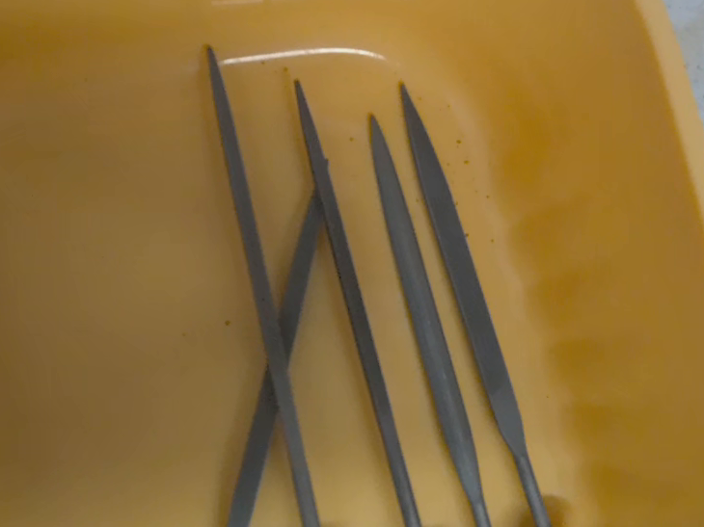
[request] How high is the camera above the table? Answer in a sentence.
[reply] It's 0.16 meters up.
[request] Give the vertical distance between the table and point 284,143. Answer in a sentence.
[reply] Its height is 0.00 meters.
